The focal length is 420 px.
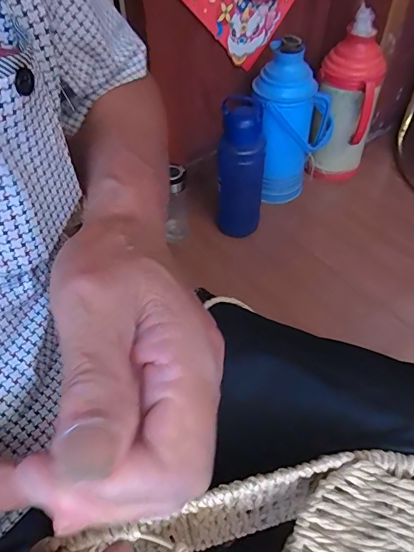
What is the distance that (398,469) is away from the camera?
243mm

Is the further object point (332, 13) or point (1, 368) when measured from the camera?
point (332, 13)

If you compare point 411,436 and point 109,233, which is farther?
point 411,436

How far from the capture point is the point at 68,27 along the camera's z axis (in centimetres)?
27.4

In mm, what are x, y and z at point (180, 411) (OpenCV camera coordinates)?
(-9, 46, 143)

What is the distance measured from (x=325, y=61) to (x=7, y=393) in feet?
3.359

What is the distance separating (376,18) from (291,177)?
379mm

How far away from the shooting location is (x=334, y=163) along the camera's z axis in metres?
1.138

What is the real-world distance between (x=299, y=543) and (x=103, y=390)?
0.501 feet

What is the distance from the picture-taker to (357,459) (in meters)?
0.247

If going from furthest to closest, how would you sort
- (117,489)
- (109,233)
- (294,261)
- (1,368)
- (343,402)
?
(294,261) > (343,402) > (1,368) > (109,233) > (117,489)

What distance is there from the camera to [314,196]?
3.774 feet

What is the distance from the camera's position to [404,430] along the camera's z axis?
0.845ft

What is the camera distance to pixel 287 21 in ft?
3.559

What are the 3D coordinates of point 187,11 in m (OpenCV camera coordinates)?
(-0.039, -0.517, 0.833)

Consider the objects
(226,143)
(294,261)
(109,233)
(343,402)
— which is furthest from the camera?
(294,261)

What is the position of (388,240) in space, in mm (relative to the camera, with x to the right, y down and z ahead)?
(444, -86, 1045)

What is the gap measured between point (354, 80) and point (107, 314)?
102.2cm

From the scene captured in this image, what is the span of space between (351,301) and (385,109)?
2.151ft

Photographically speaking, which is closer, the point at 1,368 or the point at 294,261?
the point at 1,368

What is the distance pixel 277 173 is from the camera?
1.087 m

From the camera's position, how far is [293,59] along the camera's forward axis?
0.893 meters

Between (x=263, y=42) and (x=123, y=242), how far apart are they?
1.001 meters
